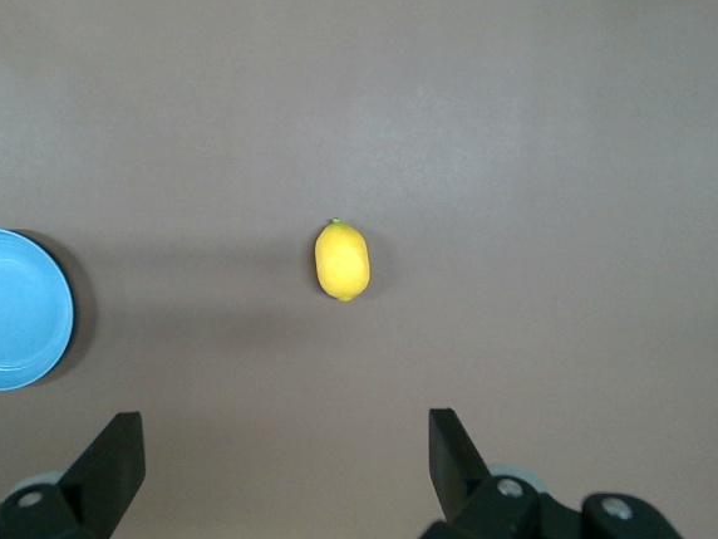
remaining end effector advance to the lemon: 0.37 metres
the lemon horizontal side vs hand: Right
